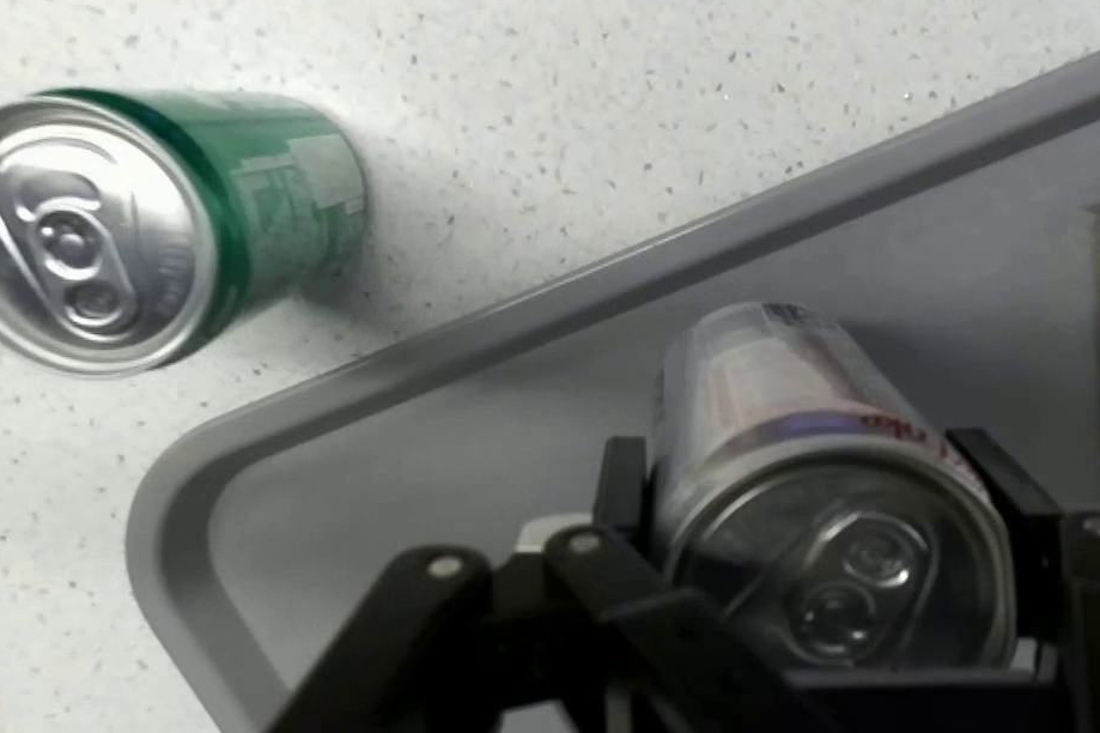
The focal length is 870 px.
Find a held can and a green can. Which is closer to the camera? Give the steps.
Held can: pixel (783, 387), depth ≈ 15.7 cm
Green can: pixel (280, 194), depth ≈ 19.6 cm
Comparison: 15.7 < 19.6
Closer: held can
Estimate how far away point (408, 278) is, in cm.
27.3
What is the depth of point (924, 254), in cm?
27.0
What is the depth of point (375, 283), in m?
0.274
